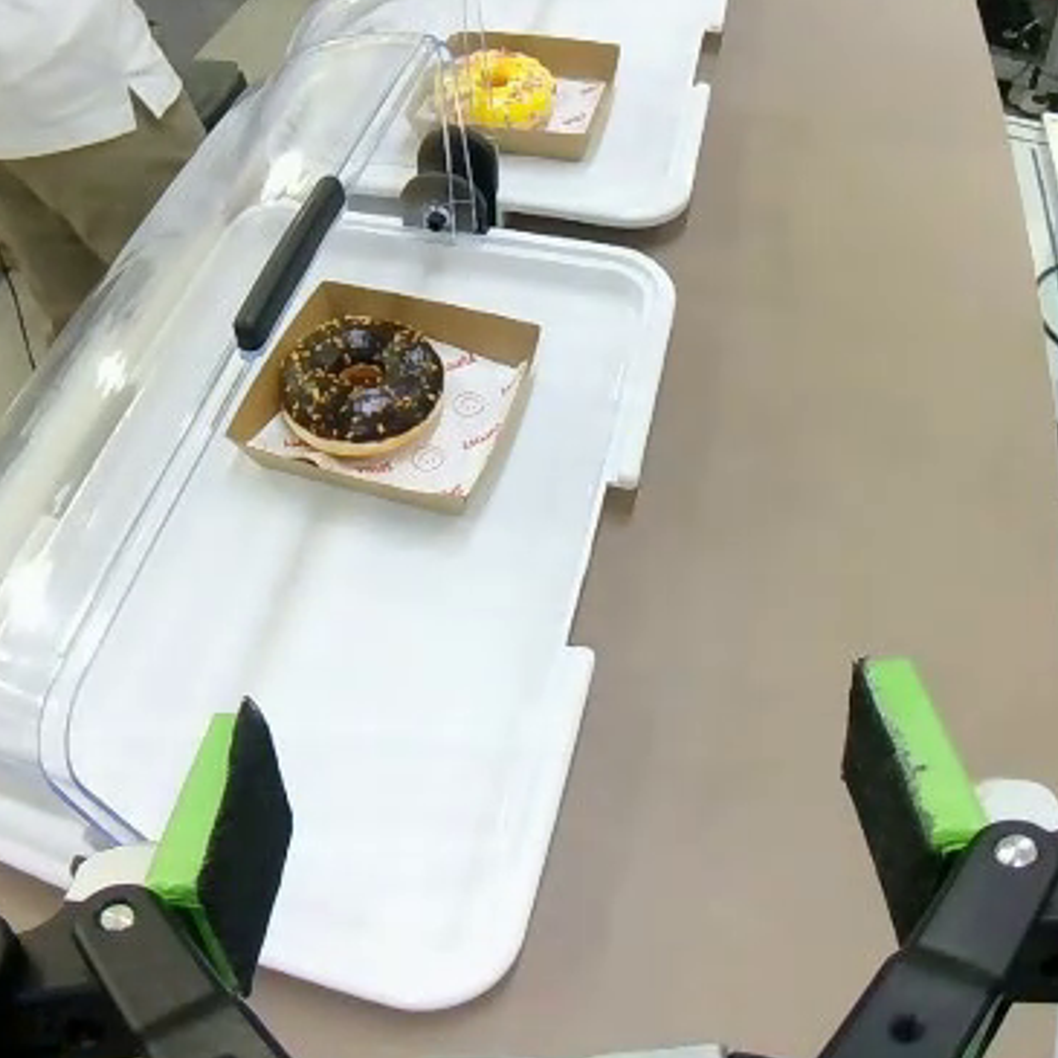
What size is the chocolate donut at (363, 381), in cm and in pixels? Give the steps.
Physical span: about 8.8 cm
Edge pixels: (282, 385), (442, 385)
Apparent span = 442 - 282 = 160 px
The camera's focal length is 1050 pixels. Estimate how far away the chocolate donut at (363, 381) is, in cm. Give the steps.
Depth = focal length * physical span / apparent span = 1050 * 8.8 / 160 = 57.8 cm
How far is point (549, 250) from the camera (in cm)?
65.6
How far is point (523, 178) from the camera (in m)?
0.72
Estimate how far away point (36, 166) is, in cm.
103.9
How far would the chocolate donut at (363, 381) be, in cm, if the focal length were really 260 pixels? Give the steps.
Depth = focal length * physical span / apparent span = 260 * 8.8 / 160 = 14.3 cm
